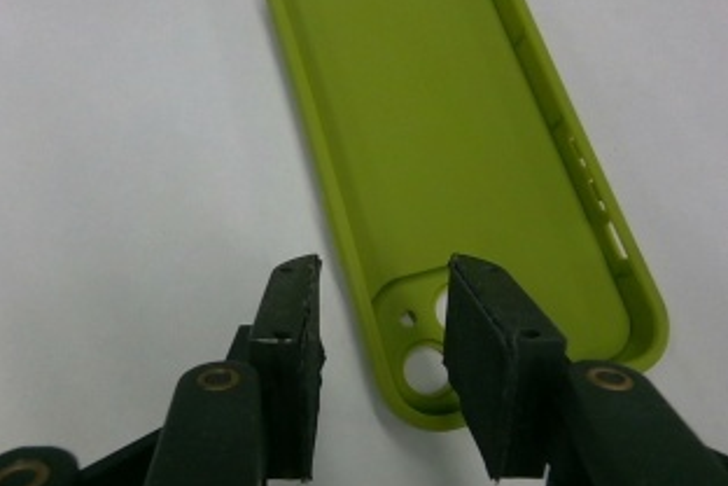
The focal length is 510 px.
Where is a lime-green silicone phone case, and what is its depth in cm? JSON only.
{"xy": [458, 167], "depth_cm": 15.1}
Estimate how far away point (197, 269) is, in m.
0.14
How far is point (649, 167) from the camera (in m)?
0.15
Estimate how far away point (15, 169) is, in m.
0.14
